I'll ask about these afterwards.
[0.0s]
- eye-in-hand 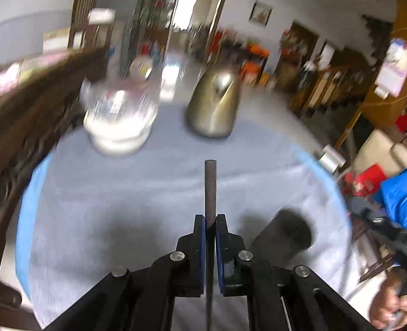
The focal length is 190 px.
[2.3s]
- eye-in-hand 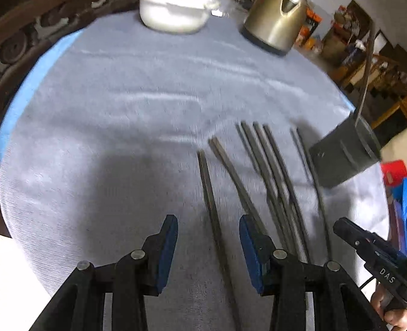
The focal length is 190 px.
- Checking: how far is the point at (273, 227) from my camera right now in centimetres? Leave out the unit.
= 18.3
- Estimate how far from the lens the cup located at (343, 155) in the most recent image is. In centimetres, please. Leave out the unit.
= 18.4
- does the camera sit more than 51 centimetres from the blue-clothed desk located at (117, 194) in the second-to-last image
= No
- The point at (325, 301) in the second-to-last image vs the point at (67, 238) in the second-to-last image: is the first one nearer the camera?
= Yes
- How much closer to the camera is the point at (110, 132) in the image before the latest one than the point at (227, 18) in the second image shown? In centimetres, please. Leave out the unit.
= 11.9
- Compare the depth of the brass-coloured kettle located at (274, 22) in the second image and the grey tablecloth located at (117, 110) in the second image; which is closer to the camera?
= grey tablecloth
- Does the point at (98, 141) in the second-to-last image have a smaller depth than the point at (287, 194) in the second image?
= No
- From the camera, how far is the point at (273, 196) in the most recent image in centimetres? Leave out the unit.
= 19.8
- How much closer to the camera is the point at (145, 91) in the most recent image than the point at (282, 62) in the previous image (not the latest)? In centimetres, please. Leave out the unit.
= 382.6
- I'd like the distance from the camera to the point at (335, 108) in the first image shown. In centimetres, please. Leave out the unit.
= 267.7
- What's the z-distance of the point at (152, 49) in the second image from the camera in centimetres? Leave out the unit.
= 27.1
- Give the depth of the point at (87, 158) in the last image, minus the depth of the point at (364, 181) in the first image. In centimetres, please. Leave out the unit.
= -110.1
